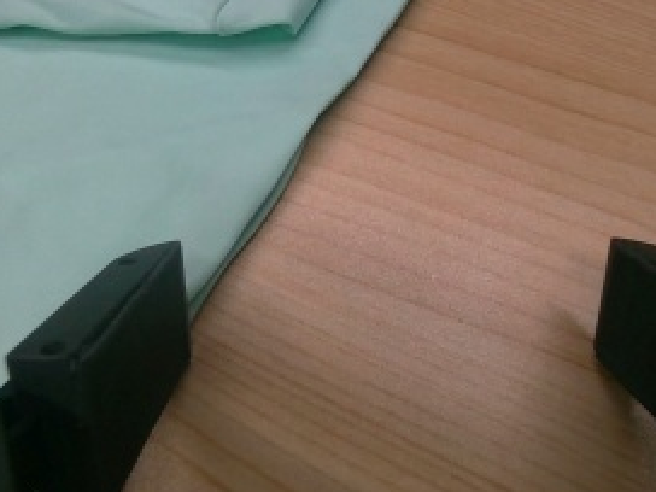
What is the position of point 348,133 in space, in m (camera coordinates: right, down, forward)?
(0.005, -0.028, 0.128)

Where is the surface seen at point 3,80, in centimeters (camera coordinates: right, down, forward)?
(-8.5, -4.4, 13.8)

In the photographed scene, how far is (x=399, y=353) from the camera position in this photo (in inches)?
4.05

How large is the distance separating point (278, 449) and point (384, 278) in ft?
0.13

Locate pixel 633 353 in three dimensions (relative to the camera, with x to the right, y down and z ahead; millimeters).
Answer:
(46, 16, 79)

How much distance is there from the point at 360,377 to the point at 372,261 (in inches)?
0.98

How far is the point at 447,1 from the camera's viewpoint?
15.0 centimetres

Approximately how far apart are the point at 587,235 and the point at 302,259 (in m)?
0.06

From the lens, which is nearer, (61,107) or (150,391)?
(150,391)

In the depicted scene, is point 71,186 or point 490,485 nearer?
point 490,485

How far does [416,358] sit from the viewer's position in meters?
0.10

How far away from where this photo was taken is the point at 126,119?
13.0 centimetres

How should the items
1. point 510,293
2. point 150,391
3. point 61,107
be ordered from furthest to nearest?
point 61,107 → point 510,293 → point 150,391

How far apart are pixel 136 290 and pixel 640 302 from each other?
72mm

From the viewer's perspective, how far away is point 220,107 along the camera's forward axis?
131 mm

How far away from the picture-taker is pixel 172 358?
84 mm

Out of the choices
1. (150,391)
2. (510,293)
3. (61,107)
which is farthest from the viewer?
(61,107)

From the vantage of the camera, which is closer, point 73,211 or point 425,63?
point 73,211

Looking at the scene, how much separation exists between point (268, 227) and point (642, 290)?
7.3 centimetres

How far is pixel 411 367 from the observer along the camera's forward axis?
0.333 feet

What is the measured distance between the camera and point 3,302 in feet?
0.36

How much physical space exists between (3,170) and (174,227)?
0.152ft

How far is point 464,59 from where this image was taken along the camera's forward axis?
13.9 centimetres
